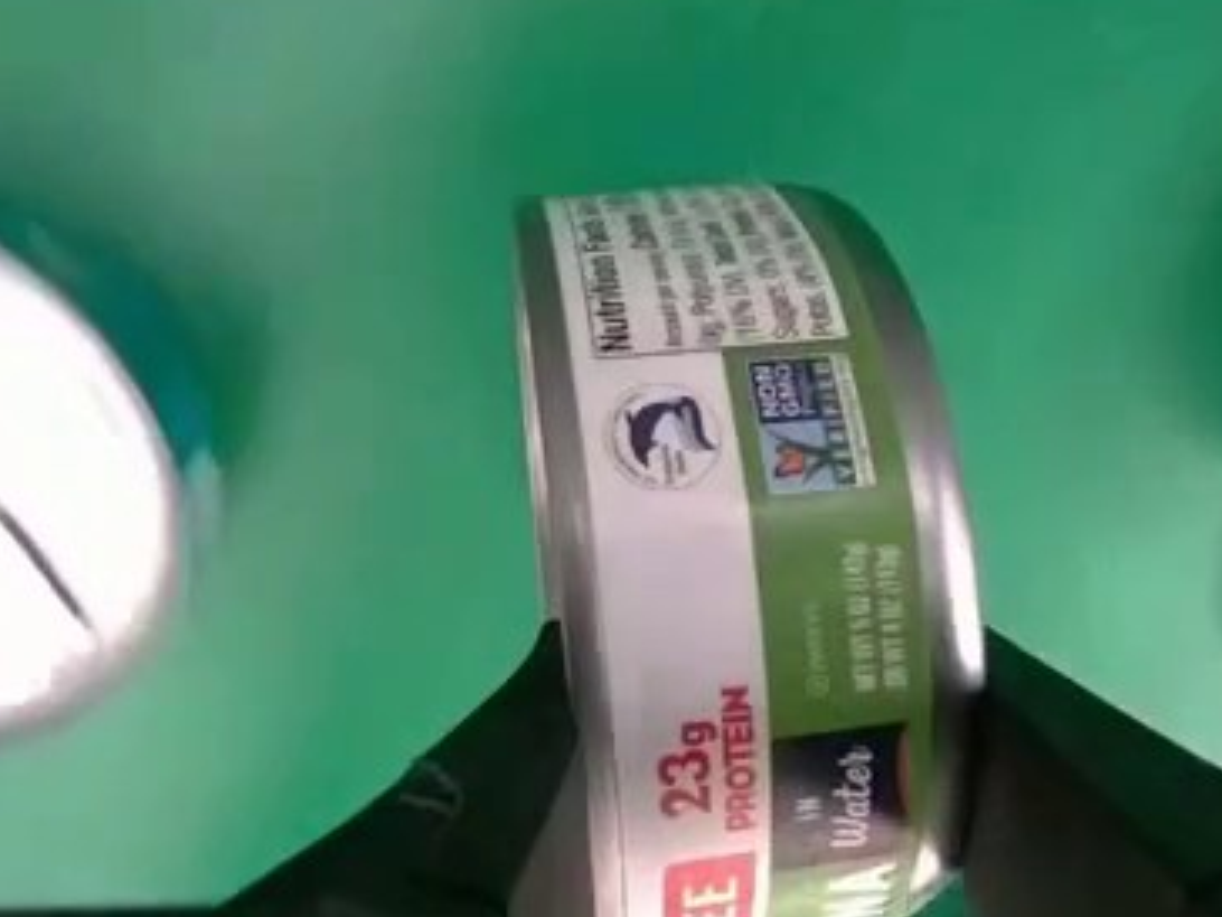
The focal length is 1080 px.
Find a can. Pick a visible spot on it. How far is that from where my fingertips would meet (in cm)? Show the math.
Where the fingertips would meet: at (787, 670), depth ≈ 10.9 cm
Can: at (757, 572), depth ≈ 8.5 cm
Forward = object depth - fingertip depth = 8.5 - 10.9 = -2.4 cm
Right of the fingertips ≈ -0.5 cm
Down from the fingertips ≈ -1.2 cm
Total distance = √(forward² + right² + down²) = √((-2.4)² + (-0.5)² + (-1.2)²) = 2.7 cm
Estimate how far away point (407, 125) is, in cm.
19.3
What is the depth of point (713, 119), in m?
0.201
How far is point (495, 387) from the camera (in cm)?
21.4
